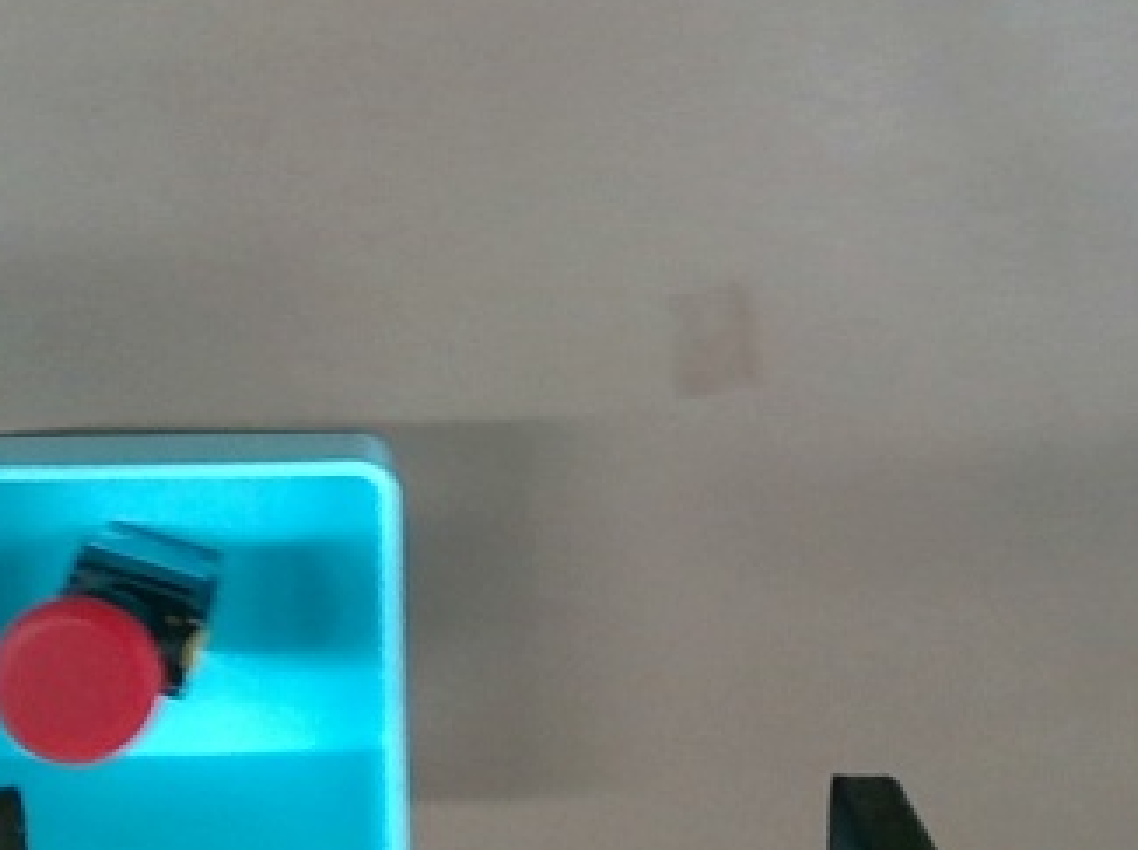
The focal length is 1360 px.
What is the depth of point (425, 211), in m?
0.369
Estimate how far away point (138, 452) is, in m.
0.329
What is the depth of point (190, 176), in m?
0.366
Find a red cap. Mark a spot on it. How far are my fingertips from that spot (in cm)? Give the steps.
Where the fingertips would meet: pixel (437, 814), depth ≈ 16.4 cm
Red cap: pixel (71, 662), depth ≈ 29.9 cm
Forward = object depth - fingertip depth = 29.9 - 16.4 = 13.5 cm
Right of the fingertips ≈ -8.9 cm
Down from the fingertips ≈ 1.7 cm
Straight-line distance = √(forward² + right² + down²) = √(13.5² + (-8.9)² + 1.7²) = 16.3 cm
